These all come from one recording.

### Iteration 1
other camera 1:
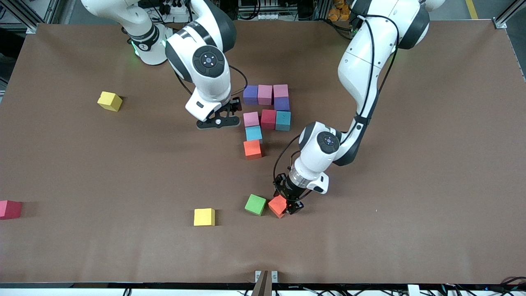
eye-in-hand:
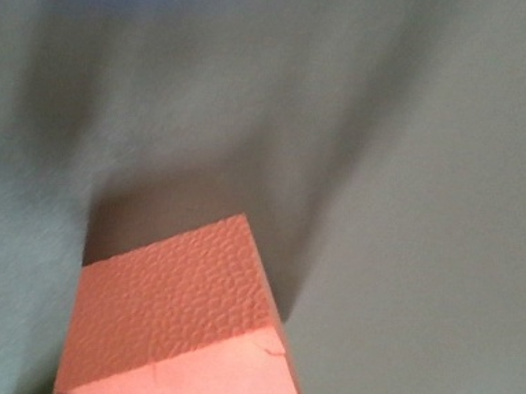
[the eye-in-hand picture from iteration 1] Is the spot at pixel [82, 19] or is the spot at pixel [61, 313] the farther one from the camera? The spot at pixel [61, 313]
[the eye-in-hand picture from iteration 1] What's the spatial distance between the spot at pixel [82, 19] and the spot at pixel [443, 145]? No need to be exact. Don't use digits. One hundred eighteen millimetres

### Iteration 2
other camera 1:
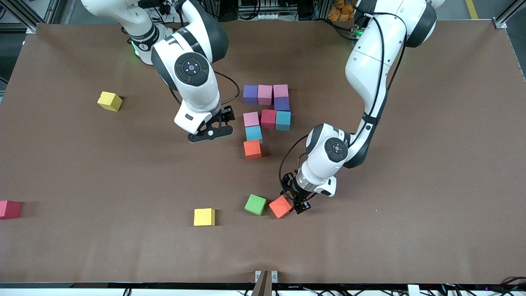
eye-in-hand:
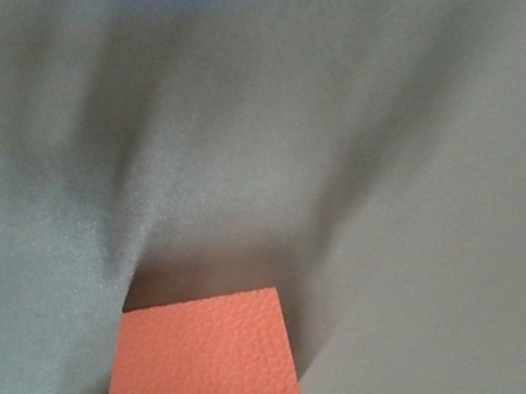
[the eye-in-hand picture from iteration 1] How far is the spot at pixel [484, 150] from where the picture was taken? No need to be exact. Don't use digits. One hundred eighty-five millimetres
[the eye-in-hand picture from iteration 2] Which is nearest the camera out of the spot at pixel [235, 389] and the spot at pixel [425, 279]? The spot at pixel [235, 389]
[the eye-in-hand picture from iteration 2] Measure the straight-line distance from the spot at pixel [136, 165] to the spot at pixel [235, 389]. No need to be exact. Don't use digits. Seventy-five millimetres
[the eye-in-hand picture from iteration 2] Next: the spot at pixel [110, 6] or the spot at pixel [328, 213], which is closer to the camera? The spot at pixel [110, 6]
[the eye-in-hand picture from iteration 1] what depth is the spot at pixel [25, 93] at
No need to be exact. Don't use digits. One hundred forty-three millimetres
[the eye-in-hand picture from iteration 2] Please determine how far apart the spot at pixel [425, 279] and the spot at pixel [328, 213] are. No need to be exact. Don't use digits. Fifty millimetres
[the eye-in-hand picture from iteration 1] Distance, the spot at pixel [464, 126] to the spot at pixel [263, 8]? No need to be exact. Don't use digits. Seventy-nine millimetres
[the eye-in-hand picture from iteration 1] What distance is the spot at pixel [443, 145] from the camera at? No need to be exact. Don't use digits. One hundred eighty millimetres
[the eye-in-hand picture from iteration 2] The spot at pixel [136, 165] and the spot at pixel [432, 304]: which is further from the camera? The spot at pixel [432, 304]
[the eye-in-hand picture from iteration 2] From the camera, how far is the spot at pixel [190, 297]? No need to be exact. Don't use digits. One hundred ninety-four millimetres
